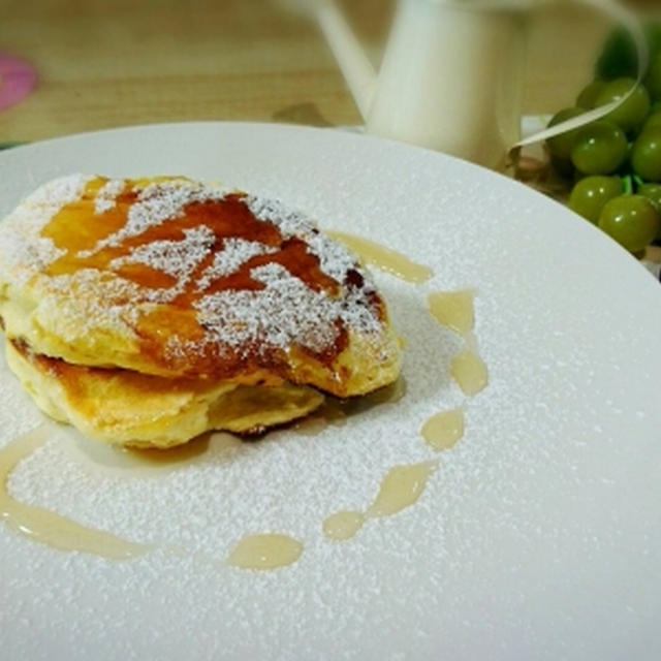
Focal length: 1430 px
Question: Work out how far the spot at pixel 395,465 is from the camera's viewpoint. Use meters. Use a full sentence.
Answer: The camera is separated from the spot at pixel 395,465 by 0.435 m.

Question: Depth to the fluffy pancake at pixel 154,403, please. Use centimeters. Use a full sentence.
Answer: The fluffy pancake at pixel 154,403 sits 42.7 cm from the camera.

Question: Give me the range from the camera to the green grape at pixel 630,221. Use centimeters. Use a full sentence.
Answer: The green grape at pixel 630,221 lies at roughly 54.3 cm from the camera.

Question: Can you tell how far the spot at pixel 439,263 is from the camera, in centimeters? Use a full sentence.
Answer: From the viewpoint of this photo, the spot at pixel 439,263 is 52.1 cm away.

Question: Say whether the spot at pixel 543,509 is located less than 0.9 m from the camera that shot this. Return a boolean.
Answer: True

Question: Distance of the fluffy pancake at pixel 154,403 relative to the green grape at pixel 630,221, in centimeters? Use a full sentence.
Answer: The distance from the green grape at pixel 630,221 to the fluffy pancake at pixel 154,403 is 21.3 cm.

